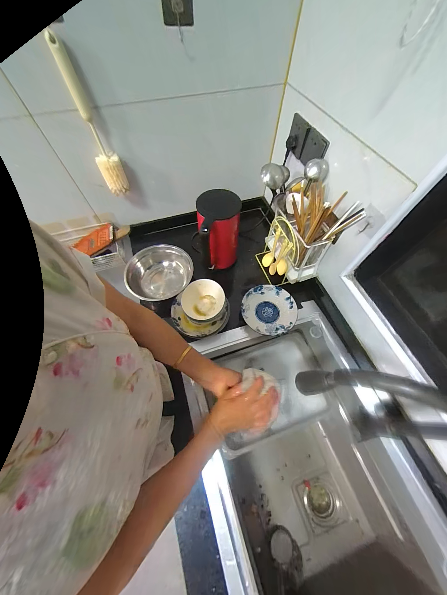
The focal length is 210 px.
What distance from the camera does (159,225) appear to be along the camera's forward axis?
2.831 ft

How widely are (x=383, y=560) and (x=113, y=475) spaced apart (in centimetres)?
79.8

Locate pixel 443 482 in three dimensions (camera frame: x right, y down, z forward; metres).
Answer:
(0.499, 0.419, 0.469)

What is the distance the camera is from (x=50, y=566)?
159 mm

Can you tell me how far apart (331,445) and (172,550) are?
1105mm

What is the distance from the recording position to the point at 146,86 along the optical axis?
67.8 cm

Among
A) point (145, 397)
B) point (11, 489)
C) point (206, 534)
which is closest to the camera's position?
point (11, 489)

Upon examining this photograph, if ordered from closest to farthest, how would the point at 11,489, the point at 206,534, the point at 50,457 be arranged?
1. the point at 11,489
2. the point at 50,457
3. the point at 206,534

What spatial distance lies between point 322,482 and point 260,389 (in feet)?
1.728

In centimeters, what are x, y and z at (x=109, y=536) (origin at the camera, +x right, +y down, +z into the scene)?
(-11.2, 23.4, 20.2)

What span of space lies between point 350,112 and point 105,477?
3.875 feet

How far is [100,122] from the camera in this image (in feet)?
1.759

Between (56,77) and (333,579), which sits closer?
(56,77)

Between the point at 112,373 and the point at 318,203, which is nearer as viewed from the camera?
the point at 112,373

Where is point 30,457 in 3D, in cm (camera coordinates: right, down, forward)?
(-15.0, 12.5, 16.1)

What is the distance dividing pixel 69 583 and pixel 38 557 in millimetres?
46

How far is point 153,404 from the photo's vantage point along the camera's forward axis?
29.4 cm

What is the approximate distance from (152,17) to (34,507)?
0.790 meters

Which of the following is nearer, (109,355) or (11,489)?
(11,489)

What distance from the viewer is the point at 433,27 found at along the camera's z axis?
29.5 centimetres

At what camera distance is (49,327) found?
0.619 feet

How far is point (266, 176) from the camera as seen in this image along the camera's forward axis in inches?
21.56

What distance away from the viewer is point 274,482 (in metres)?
0.656
